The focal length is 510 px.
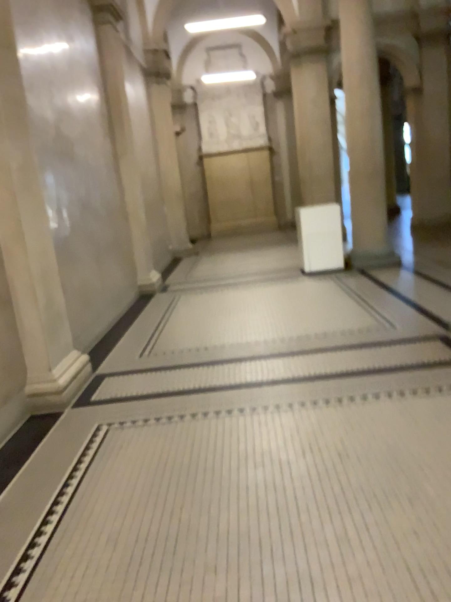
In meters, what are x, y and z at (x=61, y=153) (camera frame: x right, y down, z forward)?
(-1.59, -1.41, 4.89)

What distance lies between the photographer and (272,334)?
4.94 metres

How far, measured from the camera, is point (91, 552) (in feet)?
7.07

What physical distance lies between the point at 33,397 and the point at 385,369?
2.57 meters

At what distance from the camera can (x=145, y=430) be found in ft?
10.6

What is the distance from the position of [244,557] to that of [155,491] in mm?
684

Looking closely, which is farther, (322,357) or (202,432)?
(322,357)

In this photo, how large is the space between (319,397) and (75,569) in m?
1.87

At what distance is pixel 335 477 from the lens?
247cm

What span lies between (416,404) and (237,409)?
44.4 inches

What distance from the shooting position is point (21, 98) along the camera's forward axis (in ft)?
11.9

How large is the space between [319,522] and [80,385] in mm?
2587

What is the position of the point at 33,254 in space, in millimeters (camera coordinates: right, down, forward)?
(-1395, -326, 3668)

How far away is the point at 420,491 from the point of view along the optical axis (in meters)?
2.29

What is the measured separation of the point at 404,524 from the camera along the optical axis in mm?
2094

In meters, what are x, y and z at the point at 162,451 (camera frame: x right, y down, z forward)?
(-0.37, 0.88, 2.94)

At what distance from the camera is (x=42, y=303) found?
12.3 ft

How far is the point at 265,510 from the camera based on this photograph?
229 centimetres

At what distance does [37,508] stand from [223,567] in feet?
3.45
